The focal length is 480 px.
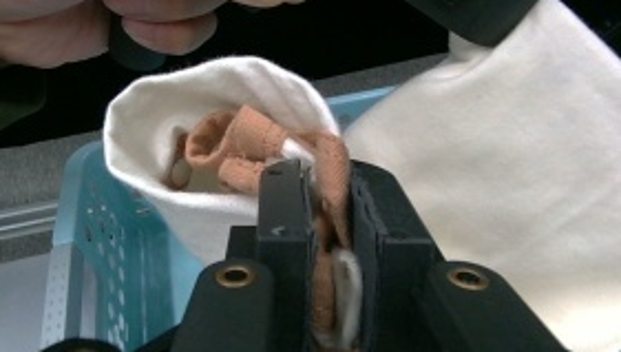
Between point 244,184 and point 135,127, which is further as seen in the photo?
point 135,127

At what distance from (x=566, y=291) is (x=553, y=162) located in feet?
0.139

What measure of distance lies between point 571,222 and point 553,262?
0.55 inches

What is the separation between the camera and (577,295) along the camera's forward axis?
0.154 metres

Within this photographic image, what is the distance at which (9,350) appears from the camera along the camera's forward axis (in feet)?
0.898

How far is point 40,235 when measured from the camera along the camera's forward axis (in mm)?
1035

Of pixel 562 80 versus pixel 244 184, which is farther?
pixel 562 80

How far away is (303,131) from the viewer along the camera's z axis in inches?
4.66

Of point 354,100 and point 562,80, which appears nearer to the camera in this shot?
point 562,80

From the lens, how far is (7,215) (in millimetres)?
1051

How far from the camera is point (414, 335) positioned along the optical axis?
0.244 ft

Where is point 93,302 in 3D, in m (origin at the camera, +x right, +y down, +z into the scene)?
(-0.109, 0.063, 0.235)

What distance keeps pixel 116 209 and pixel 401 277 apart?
254 millimetres

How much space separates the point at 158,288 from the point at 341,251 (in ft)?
0.786

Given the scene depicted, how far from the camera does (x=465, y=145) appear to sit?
0.475 feet

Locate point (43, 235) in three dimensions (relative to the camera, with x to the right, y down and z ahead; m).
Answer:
(-0.599, 0.134, 1.034)

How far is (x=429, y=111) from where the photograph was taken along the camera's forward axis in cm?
14.5
